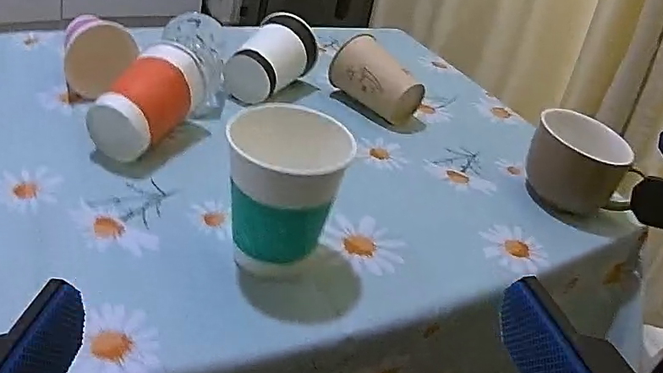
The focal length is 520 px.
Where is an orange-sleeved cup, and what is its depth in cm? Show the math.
Pixel: (163, 87)
Endpoints: (96, 147), (195, 56)
Size in the image = √((195 − 96)² + (147 − 56)²) = 134 px
True size ≈ 11.1 cm
Distance = focal length × true size ÷ size in the image = 520 × 11.1 ÷ 134 = 43.1 cm
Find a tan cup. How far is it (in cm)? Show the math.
Pixel: (365, 72)
Endpoints: (340, 47), (410, 116)
Size in the image = √((410 − 340)² + (116 − 47)²) = 98 px
True size ≈ 10.1 cm
Distance = focal length × true size ÷ size in the image = 520 × 10.1 ÷ 98 = 53.6 cm
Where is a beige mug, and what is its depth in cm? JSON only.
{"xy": [577, 167], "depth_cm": 40.4}
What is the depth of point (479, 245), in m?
0.38
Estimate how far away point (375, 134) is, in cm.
51.1
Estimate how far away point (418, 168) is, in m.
0.47
